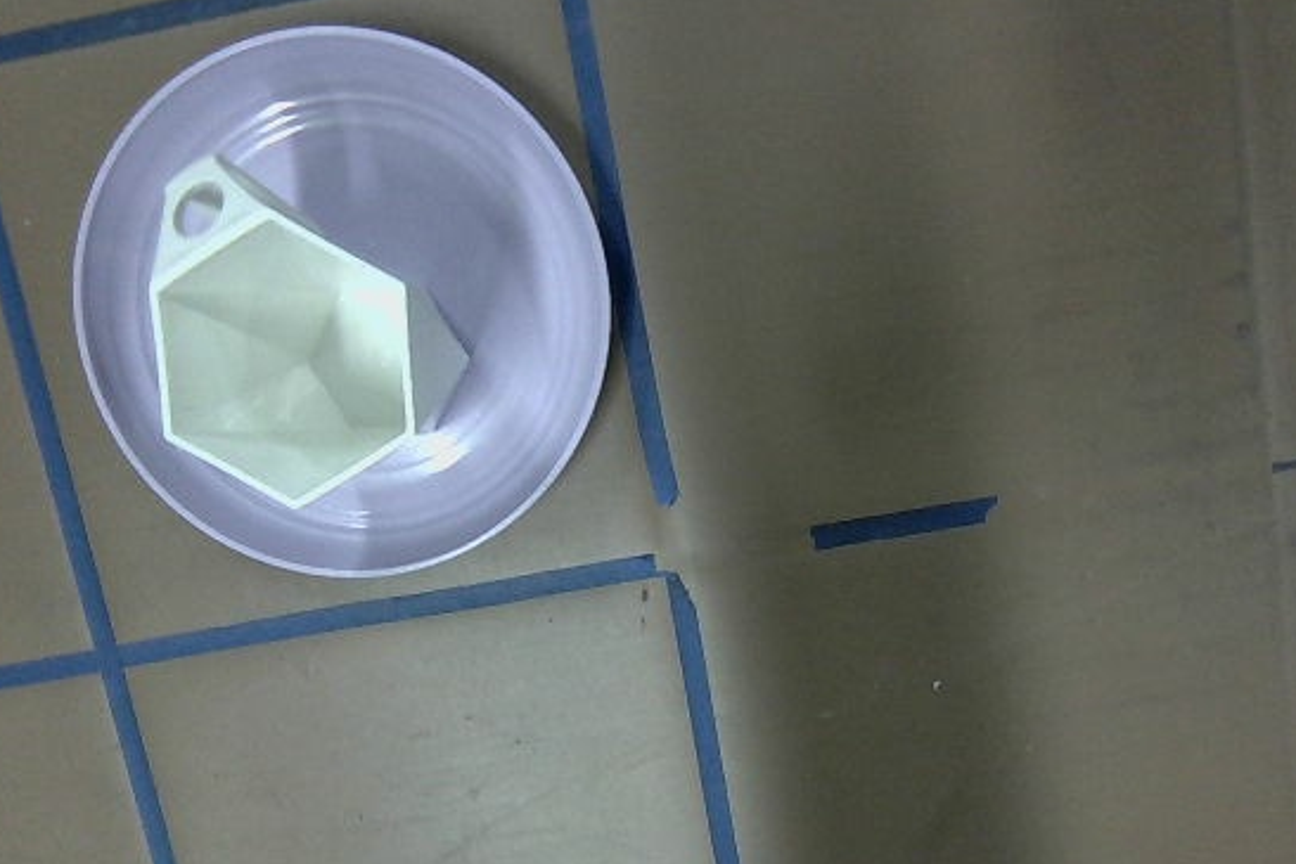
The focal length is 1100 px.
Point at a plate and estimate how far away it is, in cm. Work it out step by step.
Position in the image: (508, 415)
Edges: (216, 53), (465, 550)
Apparent span = √((465 - 216)² + (550 - 53)²) = 556 px
Real span ≈ 19.9 cm
Depth = focal length × real span / apparent span = 1100 × 19.9 / 556 = 39.4 cm
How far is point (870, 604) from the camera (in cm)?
44.5
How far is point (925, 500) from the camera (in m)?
0.44
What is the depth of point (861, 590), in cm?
44.4
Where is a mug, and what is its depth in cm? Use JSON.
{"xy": [285, 370], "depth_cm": 40.8}
